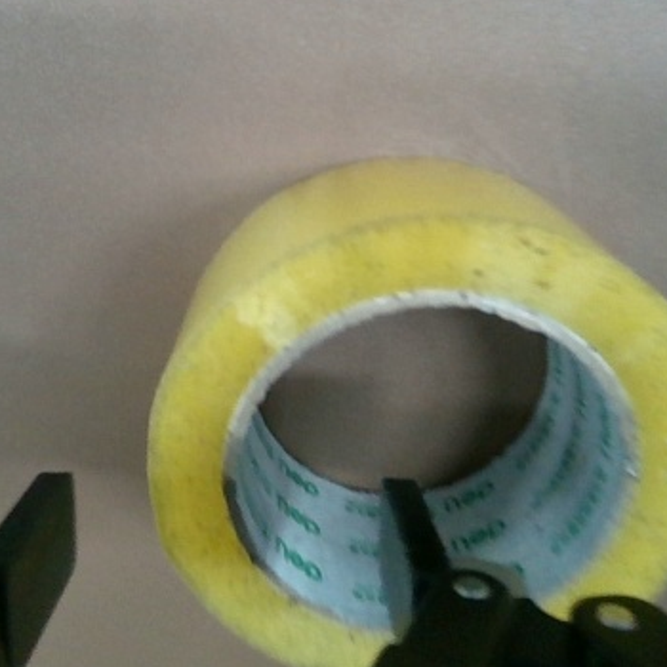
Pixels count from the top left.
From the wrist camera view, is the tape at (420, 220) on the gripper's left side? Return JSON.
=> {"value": false}
